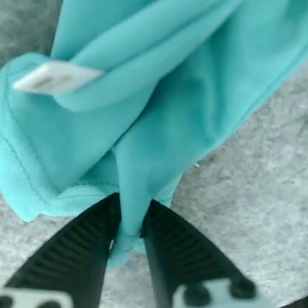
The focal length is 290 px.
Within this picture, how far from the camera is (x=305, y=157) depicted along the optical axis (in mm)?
142

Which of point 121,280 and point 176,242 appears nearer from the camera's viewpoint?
point 176,242

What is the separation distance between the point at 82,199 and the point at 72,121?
45mm

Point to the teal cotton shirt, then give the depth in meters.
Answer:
(181, 96), 0.107 meters

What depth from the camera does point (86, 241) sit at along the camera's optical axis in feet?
0.320

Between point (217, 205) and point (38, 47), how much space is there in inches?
4.47

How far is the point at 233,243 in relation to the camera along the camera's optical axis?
6.95 inches

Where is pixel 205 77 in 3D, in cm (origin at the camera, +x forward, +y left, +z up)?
(10.5, -1.9, 2.8)

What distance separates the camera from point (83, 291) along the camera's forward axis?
8.0 centimetres

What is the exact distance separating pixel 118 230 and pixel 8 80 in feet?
0.236

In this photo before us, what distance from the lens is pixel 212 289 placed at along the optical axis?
7.6cm

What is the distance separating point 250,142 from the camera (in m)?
0.134

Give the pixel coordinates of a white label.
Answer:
(56,77)

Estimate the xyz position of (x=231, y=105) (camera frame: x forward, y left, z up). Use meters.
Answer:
(0.109, -0.029, 0.018)

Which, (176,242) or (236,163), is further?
(236,163)

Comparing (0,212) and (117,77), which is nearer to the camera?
(117,77)

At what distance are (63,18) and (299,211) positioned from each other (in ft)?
0.498

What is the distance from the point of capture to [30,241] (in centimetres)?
16.0

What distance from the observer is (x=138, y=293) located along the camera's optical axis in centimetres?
20.1
